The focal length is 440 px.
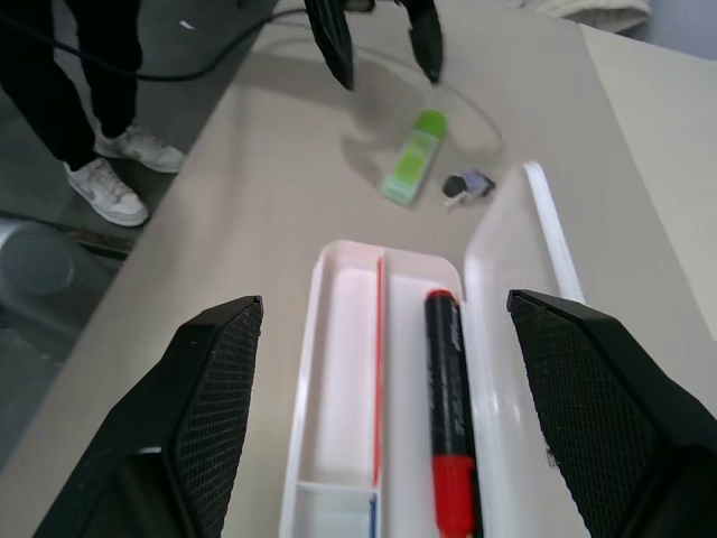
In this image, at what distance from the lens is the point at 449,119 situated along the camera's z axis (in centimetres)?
38.2

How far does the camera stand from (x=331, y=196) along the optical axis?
307 millimetres

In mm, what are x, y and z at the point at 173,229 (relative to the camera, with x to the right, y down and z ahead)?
(-108, -24, 266)

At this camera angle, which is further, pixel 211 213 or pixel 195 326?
pixel 211 213

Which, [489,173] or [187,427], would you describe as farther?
[489,173]

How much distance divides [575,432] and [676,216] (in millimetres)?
395

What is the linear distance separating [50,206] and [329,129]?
0.995 meters

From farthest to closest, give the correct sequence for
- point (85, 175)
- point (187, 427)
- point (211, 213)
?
1. point (85, 175)
2. point (211, 213)
3. point (187, 427)

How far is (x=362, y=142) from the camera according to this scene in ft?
1.128

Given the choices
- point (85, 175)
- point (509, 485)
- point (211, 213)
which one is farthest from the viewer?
point (85, 175)

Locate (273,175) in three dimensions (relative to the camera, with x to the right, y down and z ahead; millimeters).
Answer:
(-54, -65, 307)

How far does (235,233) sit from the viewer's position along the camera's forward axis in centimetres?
27.4

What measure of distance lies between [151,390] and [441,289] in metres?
0.211

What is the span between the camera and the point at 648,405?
2.39 inches

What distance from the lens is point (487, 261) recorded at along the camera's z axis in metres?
0.242

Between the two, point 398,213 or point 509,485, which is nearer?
point 509,485

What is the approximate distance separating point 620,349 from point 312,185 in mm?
259

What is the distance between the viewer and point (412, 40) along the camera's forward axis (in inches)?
12.68

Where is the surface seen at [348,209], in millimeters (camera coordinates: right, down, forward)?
(-2, -41, 304)

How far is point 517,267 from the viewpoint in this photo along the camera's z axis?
8.30 inches

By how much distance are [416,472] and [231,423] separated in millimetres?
167

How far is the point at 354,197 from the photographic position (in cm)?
31.1

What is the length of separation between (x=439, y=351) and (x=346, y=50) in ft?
0.623
